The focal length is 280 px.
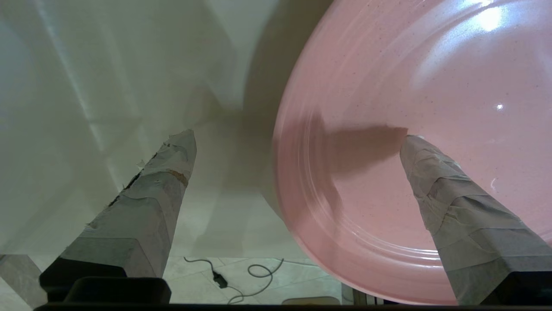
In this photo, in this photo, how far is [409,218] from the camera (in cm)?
16.1

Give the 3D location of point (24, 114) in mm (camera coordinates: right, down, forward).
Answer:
(-125, -22, 137)

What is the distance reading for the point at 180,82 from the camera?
12.5 centimetres

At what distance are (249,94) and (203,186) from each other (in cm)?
6.2

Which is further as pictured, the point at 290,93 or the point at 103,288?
the point at 290,93

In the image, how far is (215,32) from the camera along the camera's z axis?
0.11 m

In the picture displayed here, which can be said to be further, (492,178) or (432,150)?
(492,178)

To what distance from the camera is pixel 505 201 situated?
6.13 inches

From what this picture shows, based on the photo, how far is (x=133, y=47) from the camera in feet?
0.38

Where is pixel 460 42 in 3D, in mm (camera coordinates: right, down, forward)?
(74, -47, 112)

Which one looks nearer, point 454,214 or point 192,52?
point 454,214

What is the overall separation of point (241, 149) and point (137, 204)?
0.07 m

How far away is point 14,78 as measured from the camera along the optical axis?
0.415 ft

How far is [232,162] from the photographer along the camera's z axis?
0.15m

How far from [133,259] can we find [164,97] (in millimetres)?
81

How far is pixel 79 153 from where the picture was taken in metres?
0.15

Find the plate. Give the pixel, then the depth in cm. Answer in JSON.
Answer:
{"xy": [431, 77], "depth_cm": 12.1}

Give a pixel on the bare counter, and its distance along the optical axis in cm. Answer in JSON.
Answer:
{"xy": [108, 87], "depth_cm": 12.7}

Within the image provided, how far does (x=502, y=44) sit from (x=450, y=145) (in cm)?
4.8
